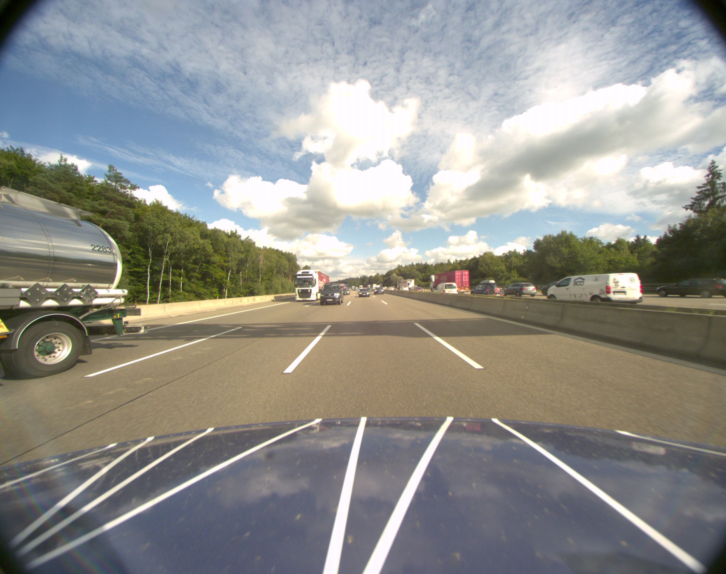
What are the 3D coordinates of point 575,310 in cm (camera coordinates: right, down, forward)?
(653, 65, 787)

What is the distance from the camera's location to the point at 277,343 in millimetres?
7983

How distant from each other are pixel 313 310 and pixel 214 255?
152 feet

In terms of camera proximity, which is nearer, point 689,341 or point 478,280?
point 689,341

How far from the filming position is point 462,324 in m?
10.5

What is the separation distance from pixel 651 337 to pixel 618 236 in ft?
293

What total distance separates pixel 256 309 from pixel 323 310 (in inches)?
261

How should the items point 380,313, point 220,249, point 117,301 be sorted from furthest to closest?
point 220,249 > point 380,313 > point 117,301

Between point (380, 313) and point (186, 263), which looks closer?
point (380, 313)

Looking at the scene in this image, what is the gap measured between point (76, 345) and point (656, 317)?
13750mm

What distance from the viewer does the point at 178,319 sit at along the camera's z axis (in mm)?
15574

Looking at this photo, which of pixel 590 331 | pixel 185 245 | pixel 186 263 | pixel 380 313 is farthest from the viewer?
pixel 186 263

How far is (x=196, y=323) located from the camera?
523 inches

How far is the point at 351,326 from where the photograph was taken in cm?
1098

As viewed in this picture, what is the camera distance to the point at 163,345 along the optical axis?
8.20 m

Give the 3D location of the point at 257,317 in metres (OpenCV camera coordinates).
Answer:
(-6.53, 1.65, 15.52)

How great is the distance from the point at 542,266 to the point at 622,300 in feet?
137

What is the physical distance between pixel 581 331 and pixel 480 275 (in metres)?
75.8

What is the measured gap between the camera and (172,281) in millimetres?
48036

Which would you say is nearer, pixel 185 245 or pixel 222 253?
pixel 185 245

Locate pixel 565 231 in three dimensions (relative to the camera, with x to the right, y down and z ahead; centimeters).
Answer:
(3735, -1081, 4724)

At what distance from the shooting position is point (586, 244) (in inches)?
1819

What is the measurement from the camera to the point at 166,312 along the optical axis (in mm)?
16382
